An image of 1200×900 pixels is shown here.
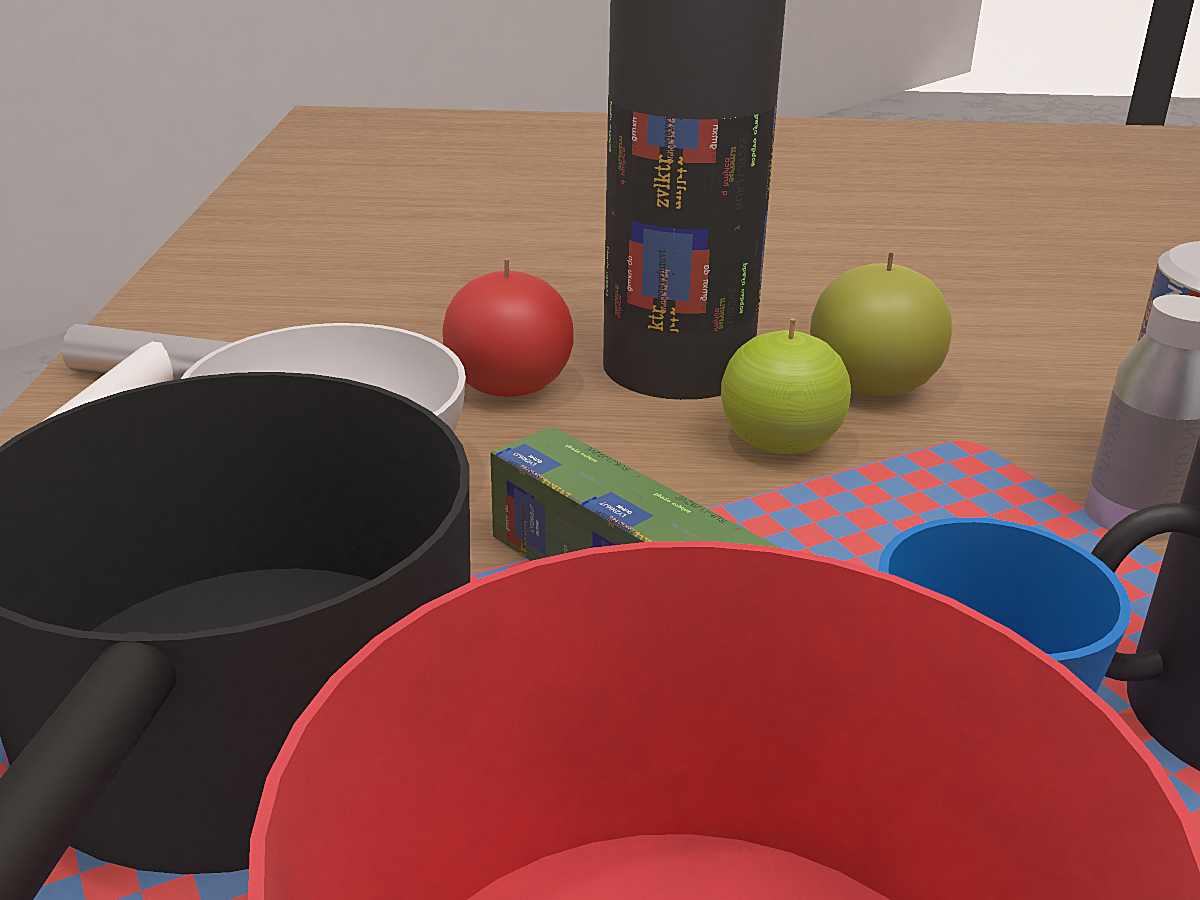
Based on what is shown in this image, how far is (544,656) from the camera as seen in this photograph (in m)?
0.356

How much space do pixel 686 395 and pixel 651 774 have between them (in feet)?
1.056

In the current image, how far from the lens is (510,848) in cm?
38.3

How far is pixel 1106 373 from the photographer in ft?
2.365

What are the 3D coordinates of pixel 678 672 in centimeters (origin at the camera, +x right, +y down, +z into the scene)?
(2.4, 6.7, 37.1)

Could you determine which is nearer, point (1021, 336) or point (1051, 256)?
point (1021, 336)

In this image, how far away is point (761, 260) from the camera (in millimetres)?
672

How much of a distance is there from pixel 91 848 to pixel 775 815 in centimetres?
21.8

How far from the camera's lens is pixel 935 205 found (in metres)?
0.985

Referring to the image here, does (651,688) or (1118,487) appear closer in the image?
(651,688)

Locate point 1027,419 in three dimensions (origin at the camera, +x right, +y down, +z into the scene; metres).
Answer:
(0.232, -0.017, 0.669)

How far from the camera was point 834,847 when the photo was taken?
15.23 inches

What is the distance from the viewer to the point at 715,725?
1.247 feet

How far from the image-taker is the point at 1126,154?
1.122 m

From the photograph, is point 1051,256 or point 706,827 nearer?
point 706,827

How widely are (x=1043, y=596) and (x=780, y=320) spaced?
0.397 m

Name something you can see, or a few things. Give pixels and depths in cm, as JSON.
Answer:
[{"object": "mug", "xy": [1167, 622], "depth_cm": 43.8}, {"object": "bottle", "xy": [1150, 417], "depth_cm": 54.0}]

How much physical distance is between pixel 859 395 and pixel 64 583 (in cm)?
42.1
